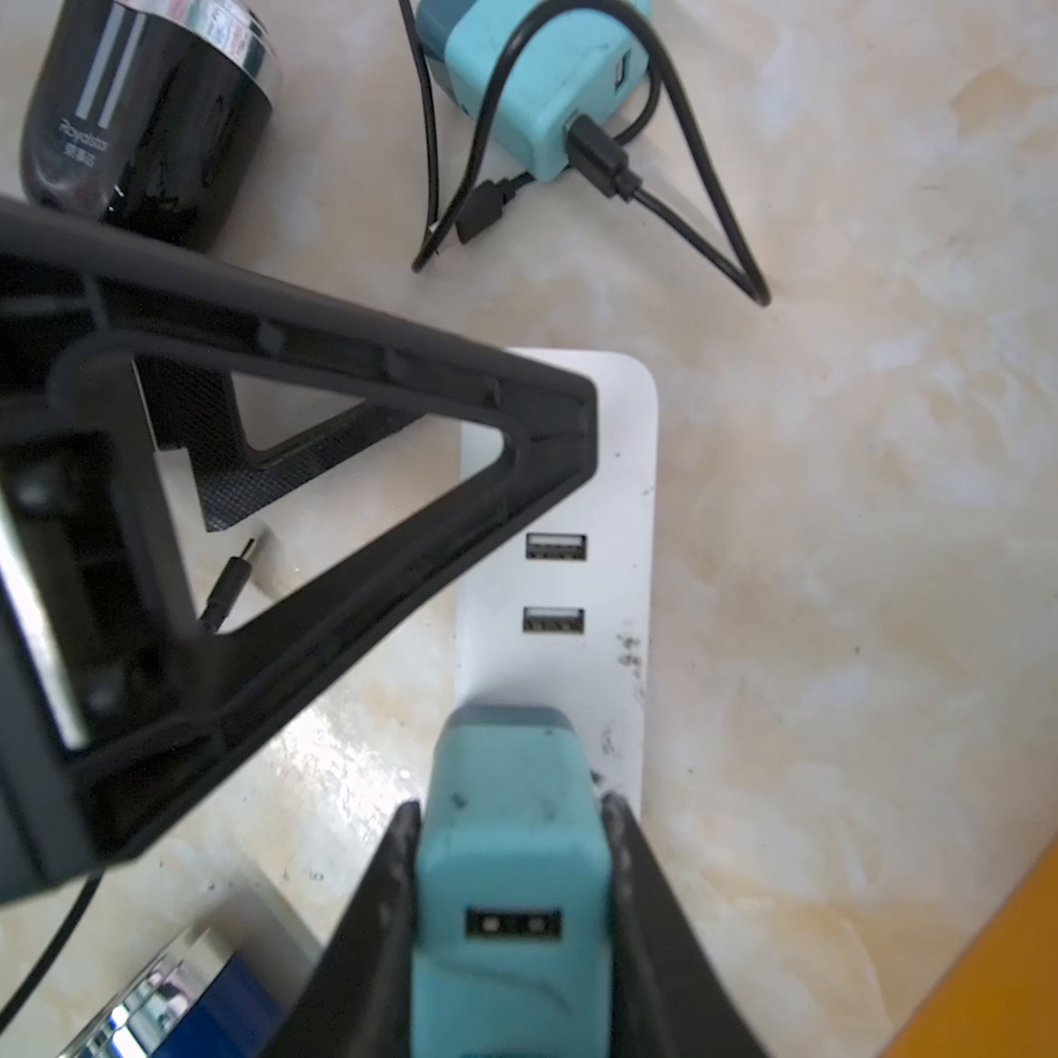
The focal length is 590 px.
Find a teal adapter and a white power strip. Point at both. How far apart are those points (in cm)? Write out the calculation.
Teal adapter: pixel (516, 857), depth ~ 7.6 cm
White power strip: pixel (551, 604), depth ~ 12.2 cm
Offset across the image ~ 2.5 cm
Depth offset = 12.2 - 7.6 = 4.6 cm
Distance = sqrt(offset across the image**2 + depth offset**2) = sqrt(2.5**2 + 4.6**2) = 5.2 cm
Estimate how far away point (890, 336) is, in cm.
15.4
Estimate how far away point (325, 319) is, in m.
0.07
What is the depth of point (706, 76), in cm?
16.2
